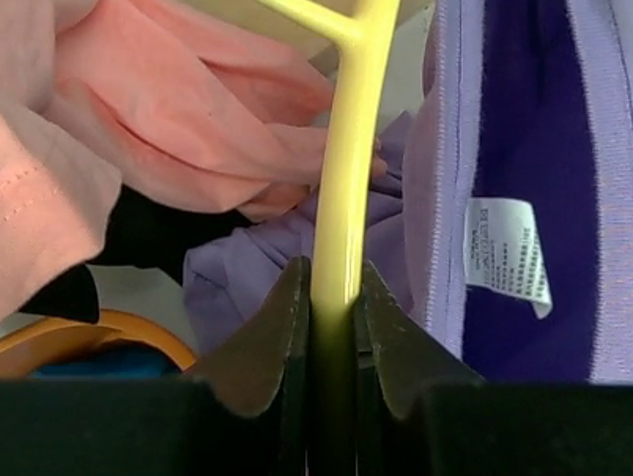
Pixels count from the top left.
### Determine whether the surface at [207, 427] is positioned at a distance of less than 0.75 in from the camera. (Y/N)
N

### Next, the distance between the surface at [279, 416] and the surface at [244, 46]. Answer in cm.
Approx. 41.7 cm

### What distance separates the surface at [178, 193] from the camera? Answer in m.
Approx. 0.404 m

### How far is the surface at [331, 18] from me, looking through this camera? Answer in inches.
Approx. 4.4 in

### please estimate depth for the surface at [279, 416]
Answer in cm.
Approx. 7.0 cm

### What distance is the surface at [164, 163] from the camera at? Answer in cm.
Approx. 41.7 cm

